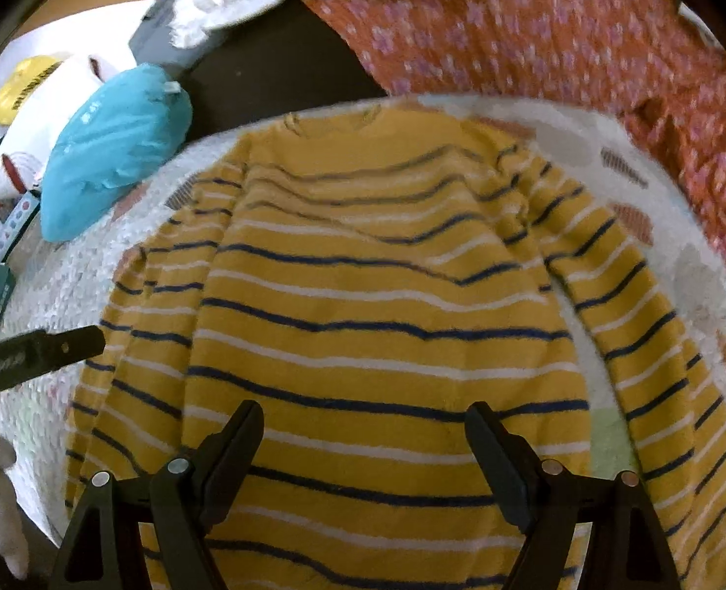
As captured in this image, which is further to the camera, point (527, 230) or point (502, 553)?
point (527, 230)

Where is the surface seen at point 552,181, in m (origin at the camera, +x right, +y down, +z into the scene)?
(0.156, -0.098, 0.204)

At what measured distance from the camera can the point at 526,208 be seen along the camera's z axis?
0.615 feet

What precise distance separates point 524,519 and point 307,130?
0.39m

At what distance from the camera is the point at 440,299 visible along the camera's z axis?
0.16m

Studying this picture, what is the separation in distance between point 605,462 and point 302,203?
0.872 feet

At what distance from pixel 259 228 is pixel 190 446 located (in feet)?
0.44

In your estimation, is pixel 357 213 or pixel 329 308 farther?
pixel 357 213

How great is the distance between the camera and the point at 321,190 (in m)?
0.25

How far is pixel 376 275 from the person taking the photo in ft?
0.56

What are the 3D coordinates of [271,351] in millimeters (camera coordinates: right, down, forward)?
(-47, 29, 150)

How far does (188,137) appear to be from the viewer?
472 mm

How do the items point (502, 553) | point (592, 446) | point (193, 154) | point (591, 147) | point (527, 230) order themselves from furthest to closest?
point (193, 154) > point (591, 147) > point (527, 230) > point (592, 446) > point (502, 553)

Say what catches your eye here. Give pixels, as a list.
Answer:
- white bag (36, 111)

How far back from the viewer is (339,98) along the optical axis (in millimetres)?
424

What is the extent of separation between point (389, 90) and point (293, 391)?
1.544ft

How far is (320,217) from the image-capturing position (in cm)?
20.4

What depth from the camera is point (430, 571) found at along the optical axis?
83 millimetres
